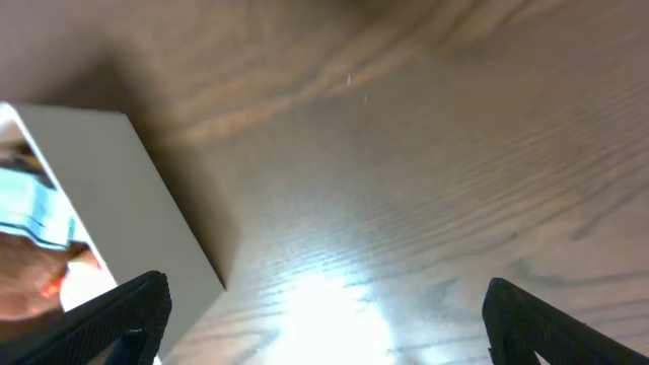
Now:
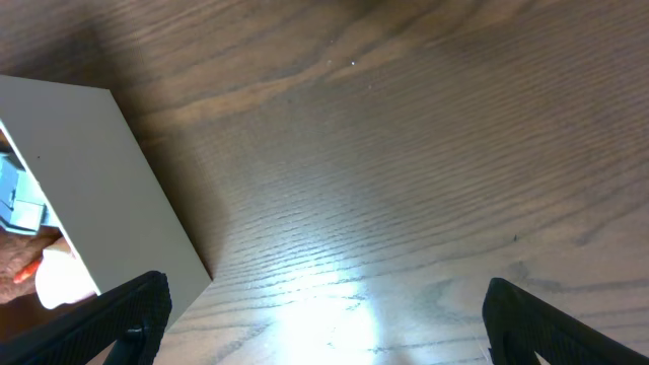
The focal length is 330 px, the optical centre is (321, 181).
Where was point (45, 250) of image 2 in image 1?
[70, 263]
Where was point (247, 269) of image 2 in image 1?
[259, 277]
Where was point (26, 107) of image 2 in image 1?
[56, 133]
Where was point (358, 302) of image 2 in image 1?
[366, 305]
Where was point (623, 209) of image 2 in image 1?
[615, 203]
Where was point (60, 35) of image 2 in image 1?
[81, 68]
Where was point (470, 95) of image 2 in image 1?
[460, 103]
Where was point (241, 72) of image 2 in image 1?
[246, 92]
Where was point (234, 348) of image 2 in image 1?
[249, 355]
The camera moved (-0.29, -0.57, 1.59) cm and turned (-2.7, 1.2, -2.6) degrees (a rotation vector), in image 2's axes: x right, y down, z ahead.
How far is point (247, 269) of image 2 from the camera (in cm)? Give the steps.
Same point in image 1: (259, 277)
Lens distortion: small
Without the rotation = (259, 277) rotated by (2.7, -1.2, 2.6) degrees = (249, 258)
Parallax in y = 258 - 269 = -11 px
Pixels from centre = 258 - 181 = 77 px
Depth = (focal length * move down - pixels from centre * move ahead) / parallax = (330 * (-0.57) - 77 * 1.59) / (-11) = (-188.1 - 122.43) / (-11) = -310.53 / (-11) = 28.2 cm
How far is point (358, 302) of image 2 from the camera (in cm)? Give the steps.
Same point in image 1: (366, 305)
Lens distortion: small
Without the rotation = (366, 305) rotated by (2.7, -1.2, 2.6) degrees = (353, 289)
Parallax in y = 289 - 302 = -13 px
Pixels from centre = 289 - 181 = 108 px
Depth = (focal length * move down - pixels from centre * move ahead) / parallax = (330 * (-0.57) - 108 * 1.59) / (-13) = (-188.1 - 171.72) / (-13) = -359.82 / (-13) = 27.7 cm
